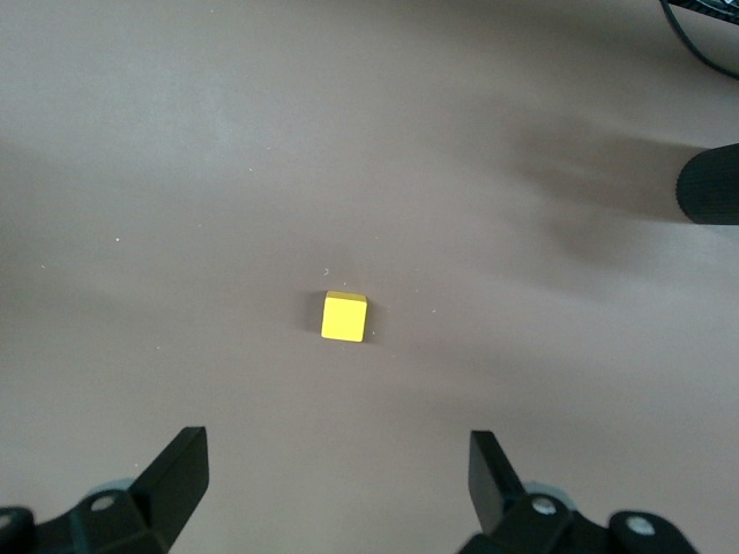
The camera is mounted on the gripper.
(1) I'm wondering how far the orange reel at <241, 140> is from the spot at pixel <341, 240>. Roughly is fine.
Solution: I can't tell, because I don't see any orange reel.
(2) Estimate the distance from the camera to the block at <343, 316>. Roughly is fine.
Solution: 54 centimeters.
